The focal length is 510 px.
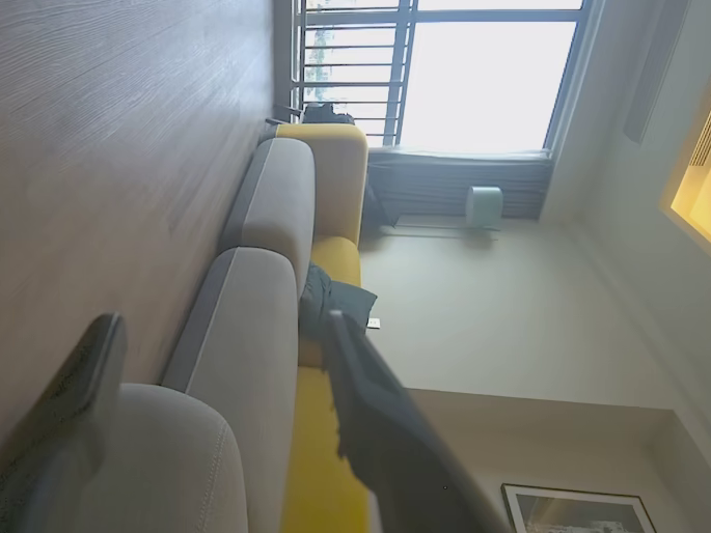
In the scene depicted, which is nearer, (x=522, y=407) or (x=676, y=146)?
(x=522, y=407)

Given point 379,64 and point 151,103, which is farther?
point 379,64

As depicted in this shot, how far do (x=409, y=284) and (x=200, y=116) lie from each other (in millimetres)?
1875

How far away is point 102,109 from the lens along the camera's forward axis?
3.009 ft

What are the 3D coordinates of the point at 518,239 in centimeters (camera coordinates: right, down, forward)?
(107.8, -18.8, 379.0)

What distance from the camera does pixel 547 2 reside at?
3.455 meters

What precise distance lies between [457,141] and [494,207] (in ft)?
1.848

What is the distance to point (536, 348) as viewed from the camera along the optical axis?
112.42 inches

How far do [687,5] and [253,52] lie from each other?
2.271 meters

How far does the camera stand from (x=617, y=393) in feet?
8.772

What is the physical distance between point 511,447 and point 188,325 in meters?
1.833

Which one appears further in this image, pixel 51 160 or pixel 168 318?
pixel 168 318

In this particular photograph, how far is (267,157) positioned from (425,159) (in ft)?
5.227

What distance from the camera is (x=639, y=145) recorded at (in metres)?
3.324

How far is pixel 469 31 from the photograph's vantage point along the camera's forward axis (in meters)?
3.515

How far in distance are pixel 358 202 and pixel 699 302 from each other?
172.0 cm

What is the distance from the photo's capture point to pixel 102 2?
891mm

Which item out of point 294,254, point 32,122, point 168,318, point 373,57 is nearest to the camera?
point 32,122

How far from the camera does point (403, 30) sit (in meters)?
3.465

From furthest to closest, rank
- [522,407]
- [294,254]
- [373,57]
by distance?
[373,57], [522,407], [294,254]

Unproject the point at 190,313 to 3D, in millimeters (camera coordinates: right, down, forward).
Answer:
(-507, 148, 1522)

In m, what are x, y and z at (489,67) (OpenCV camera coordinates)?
(0.867, -1.322, 3.640)

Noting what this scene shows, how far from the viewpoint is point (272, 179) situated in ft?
7.415
